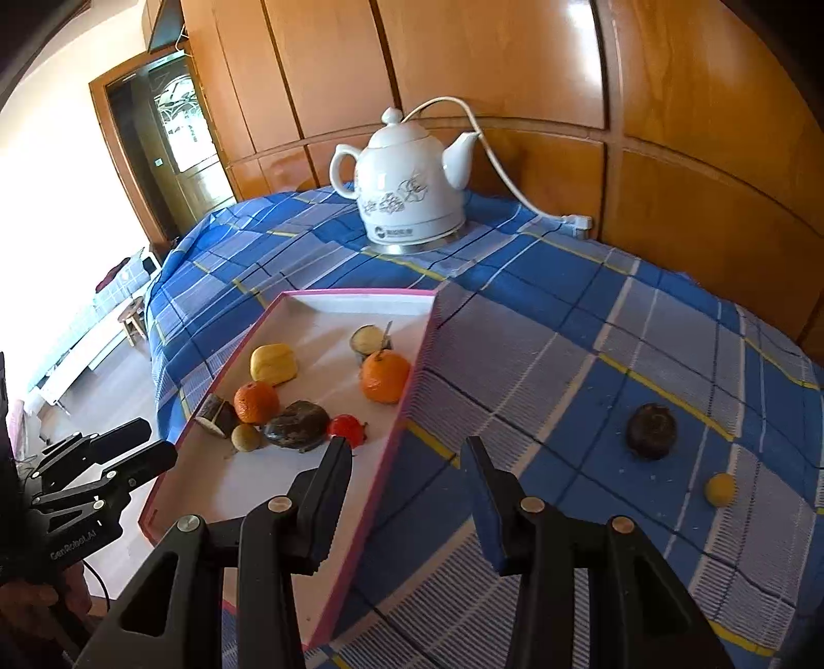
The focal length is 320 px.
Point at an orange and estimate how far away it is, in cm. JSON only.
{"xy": [384, 372], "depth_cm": 22.7}
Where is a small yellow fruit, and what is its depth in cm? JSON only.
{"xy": [273, 363], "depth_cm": 27.2}
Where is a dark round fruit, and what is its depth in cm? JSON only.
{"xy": [650, 428], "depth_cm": 17.2}
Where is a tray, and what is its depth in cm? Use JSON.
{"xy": [212, 481], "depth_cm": 22.0}
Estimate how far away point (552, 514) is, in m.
0.071
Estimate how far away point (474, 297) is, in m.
0.317
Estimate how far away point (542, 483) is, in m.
0.186
